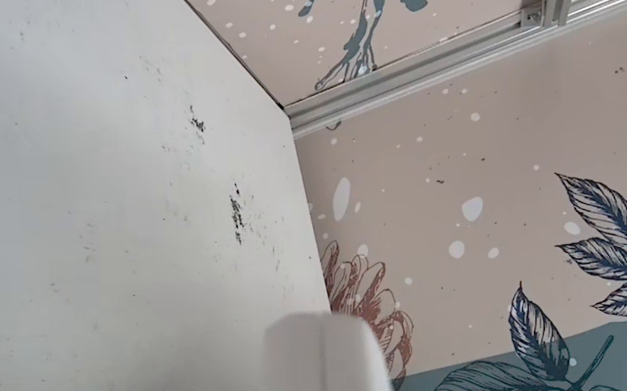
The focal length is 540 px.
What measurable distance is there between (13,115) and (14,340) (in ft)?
0.376

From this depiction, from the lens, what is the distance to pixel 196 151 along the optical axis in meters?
0.504

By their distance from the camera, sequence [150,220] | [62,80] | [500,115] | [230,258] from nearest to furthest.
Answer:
[62,80] < [150,220] < [230,258] < [500,115]

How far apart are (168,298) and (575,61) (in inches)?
27.43

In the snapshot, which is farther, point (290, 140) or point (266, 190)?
point (290, 140)

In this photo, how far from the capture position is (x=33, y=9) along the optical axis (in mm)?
341

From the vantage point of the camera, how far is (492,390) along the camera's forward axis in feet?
2.446

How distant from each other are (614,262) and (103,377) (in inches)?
26.90

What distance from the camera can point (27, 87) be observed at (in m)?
0.313

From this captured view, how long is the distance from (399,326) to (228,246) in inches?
15.56

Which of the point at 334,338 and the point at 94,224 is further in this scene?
the point at 94,224

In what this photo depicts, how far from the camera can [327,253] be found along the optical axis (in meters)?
0.878

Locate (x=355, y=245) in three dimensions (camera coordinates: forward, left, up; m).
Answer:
(0.863, -0.066, -0.077)

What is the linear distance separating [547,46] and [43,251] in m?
0.776

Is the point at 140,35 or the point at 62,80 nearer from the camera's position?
the point at 62,80

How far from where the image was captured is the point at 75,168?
12.93 inches

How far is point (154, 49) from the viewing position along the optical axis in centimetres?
48.6

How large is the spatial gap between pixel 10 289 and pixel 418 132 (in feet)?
2.315

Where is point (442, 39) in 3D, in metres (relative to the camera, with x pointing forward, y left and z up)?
(0.861, -0.193, 0.215)

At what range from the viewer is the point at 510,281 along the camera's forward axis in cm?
77.2

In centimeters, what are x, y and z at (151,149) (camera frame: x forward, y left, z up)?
(42.6, 12.5, 3.1)

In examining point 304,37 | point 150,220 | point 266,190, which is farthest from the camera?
point 304,37

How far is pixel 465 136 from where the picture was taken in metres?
0.847
